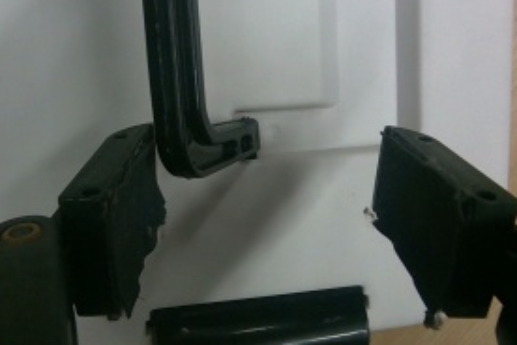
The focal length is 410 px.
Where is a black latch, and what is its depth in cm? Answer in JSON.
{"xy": [259, 330], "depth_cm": 12.6}
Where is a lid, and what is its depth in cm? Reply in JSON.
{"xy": [274, 30], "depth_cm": 12.3}
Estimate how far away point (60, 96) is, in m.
0.119
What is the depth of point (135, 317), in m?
0.129
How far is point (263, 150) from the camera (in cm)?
12.7
